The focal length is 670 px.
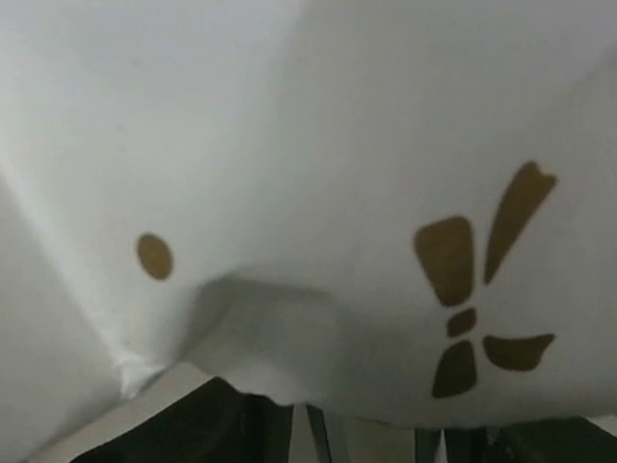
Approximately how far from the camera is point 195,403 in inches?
3.71

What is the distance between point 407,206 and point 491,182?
1.1 cm

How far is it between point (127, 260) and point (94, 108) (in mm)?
20

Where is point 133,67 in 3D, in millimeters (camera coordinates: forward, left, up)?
(87, 22, 21)

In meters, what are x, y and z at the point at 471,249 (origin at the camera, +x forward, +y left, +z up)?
(0.088, -0.022, -0.002)

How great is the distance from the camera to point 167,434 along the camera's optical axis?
8.5 centimetres

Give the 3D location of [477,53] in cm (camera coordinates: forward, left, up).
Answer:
(8.3, -2.1, 2.2)

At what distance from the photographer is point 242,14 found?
0.277 ft

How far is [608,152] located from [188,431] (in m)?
0.065

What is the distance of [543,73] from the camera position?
0.083 metres

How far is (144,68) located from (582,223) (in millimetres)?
60

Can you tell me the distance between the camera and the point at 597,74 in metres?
0.082

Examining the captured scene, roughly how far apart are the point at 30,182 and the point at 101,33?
0.022 meters

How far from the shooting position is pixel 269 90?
8.6cm

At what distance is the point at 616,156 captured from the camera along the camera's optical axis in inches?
3.25

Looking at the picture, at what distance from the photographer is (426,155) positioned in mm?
86

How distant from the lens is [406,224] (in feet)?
0.289

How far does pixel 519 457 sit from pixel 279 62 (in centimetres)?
5.6
